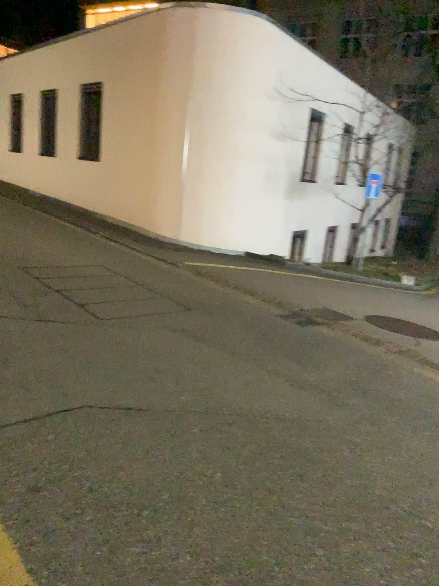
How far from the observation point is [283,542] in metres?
2.23

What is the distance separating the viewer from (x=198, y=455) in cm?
281

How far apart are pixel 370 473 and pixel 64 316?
3159 mm

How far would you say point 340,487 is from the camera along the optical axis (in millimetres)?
2701

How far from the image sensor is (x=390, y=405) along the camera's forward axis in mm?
3850

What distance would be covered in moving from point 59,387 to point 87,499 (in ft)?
3.90

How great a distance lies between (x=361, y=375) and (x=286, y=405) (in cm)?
110

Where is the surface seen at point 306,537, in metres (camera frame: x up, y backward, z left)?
(-1.18, -2.28, -0.41)

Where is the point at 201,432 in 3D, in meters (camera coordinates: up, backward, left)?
(-0.92, -3.06, 0.11)

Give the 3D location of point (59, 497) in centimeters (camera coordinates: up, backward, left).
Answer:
(-100, -231, 76)

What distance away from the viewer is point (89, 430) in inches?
114

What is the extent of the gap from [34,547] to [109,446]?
791 mm

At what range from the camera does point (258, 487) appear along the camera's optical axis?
2.60m

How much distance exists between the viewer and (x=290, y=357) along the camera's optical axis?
459 centimetres

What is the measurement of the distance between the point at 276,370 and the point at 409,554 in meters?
2.04

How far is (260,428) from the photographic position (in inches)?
127

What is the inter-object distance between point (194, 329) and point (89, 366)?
1415mm

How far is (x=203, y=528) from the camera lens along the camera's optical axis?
2242mm
